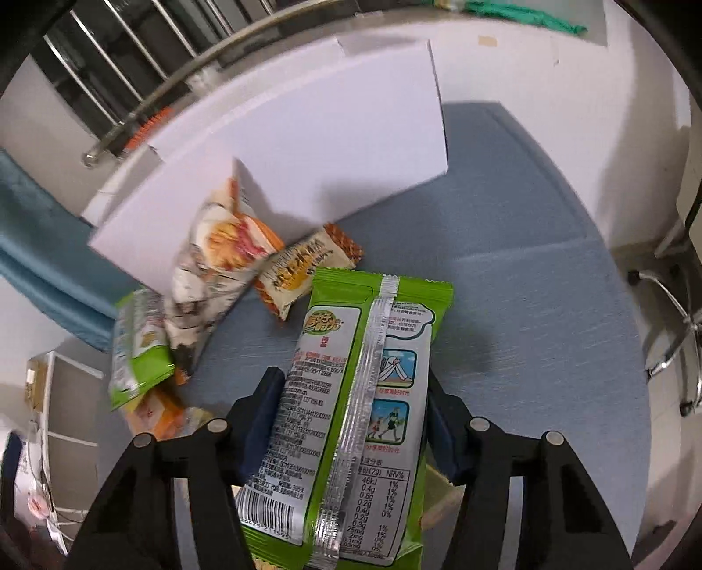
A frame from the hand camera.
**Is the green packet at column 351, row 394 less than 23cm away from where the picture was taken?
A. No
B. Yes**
B

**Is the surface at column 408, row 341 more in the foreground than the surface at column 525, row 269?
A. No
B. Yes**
B

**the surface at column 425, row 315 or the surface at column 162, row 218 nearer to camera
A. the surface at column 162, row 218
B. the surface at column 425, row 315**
B

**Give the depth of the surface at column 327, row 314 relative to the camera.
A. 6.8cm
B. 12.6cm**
B

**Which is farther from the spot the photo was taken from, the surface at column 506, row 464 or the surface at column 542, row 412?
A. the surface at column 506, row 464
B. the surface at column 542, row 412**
B

